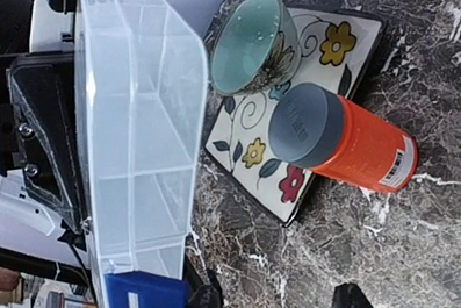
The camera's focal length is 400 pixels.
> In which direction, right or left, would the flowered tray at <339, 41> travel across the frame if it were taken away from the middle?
Right.
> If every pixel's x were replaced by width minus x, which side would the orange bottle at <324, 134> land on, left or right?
Left.
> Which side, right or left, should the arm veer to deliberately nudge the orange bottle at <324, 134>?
Right.
